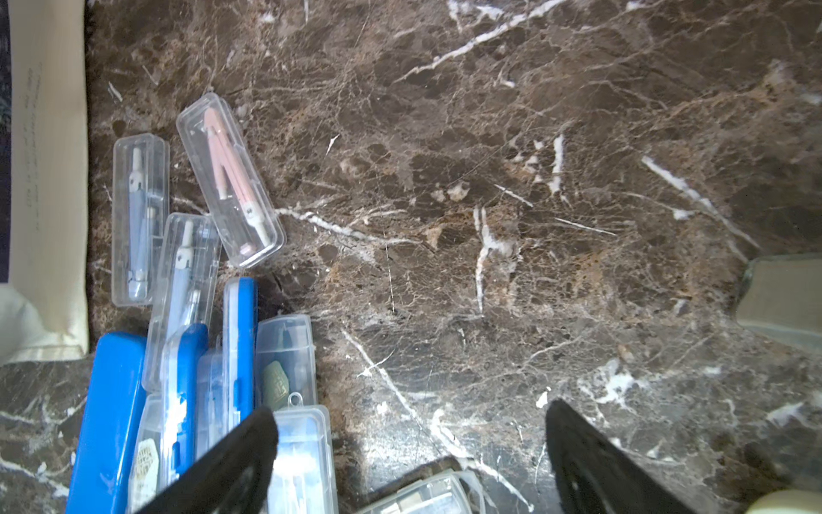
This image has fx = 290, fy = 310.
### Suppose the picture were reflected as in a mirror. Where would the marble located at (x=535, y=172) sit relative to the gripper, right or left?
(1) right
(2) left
(2) left

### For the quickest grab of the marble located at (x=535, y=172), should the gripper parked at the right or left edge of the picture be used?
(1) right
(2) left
(1) right

